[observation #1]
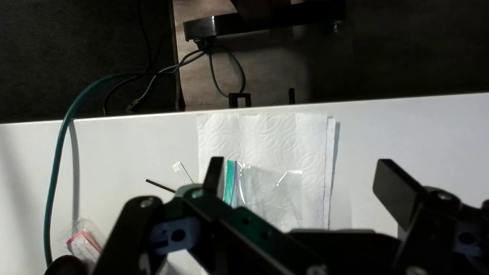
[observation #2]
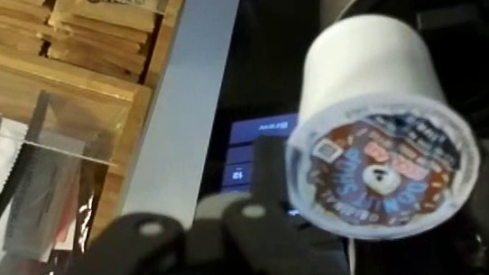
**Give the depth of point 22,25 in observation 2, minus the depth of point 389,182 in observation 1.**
28 cm

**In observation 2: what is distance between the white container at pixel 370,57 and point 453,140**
around 3 cm

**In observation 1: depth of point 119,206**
around 44 cm

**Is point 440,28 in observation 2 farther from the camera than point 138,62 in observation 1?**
no

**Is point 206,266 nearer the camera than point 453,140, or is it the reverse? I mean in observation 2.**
point 206,266

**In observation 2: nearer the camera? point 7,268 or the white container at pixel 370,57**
the white container at pixel 370,57

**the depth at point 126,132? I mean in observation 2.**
around 31 cm

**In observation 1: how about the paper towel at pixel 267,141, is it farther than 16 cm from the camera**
yes

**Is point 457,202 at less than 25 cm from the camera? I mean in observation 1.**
yes

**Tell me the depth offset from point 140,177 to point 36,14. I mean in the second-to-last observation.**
around 98 cm

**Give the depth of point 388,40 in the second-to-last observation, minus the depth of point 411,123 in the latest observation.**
90 cm

